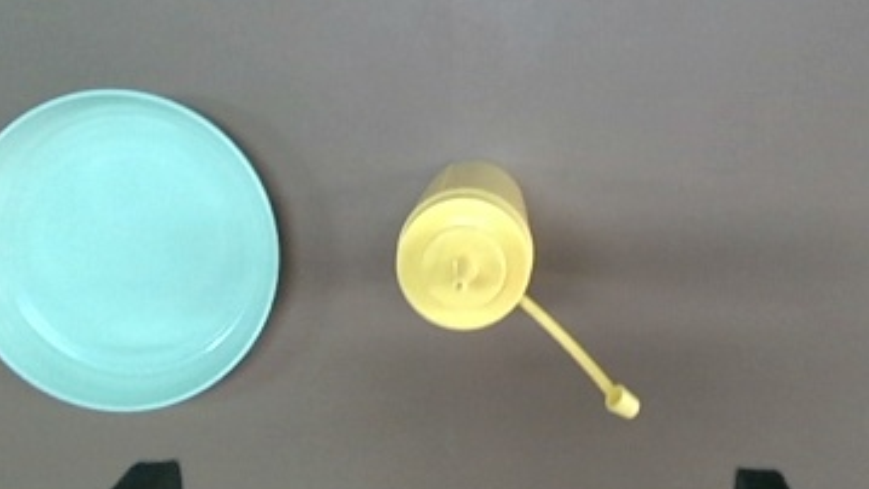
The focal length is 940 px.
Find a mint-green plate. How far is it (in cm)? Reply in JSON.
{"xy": [117, 243], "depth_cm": 58.5}
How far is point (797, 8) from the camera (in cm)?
57.6
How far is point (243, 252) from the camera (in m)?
0.58
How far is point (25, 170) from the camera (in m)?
0.57
